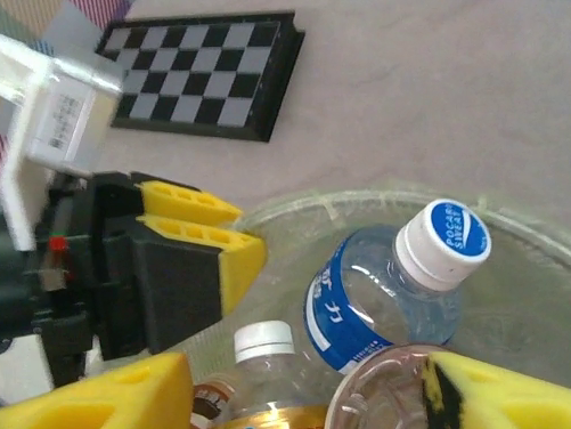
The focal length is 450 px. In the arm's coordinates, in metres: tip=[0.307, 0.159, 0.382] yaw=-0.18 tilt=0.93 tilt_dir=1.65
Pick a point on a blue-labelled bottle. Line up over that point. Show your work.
Blue-labelled bottle: pixel (367, 285)
Spot straight below the gripper: (362, 387)
Error right in the image ≈ -0.004 m
Error up in the image ≈ 0.042 m
Image right, in the arm's axes = (cos(yaw), sin(yaw)) = (cos(-0.18), sin(-0.18)) = (0.984, -0.179)
Image up, in the arm's axes = (-sin(yaw), cos(yaw)) = (0.179, 0.984)
Move = error right × image right + error up × image up = -0.004 × (0.984, -0.179) + 0.042 × (0.179, 0.984) = (0.004, 0.042) m
New position = tip + move = (0.307, 0.159) + (0.004, 0.042) = (0.311, 0.201) m
Distance to move = √(0.004² + 0.042²) = 0.042 m
Lined up already (within 0.02 m)? 0.042 ≥ 0.02, so no
